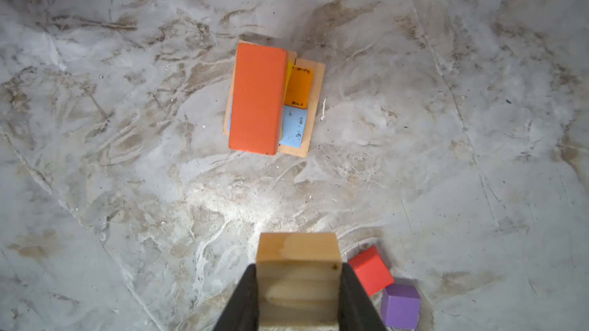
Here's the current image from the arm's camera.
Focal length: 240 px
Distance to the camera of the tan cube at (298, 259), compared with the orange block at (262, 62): closer.
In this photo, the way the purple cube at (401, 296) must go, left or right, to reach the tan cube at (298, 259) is left.
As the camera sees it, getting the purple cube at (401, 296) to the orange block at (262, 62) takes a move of 115 millimetres to the left, 176 millimetres up and 81 millimetres back.
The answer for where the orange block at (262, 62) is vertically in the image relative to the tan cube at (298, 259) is up.
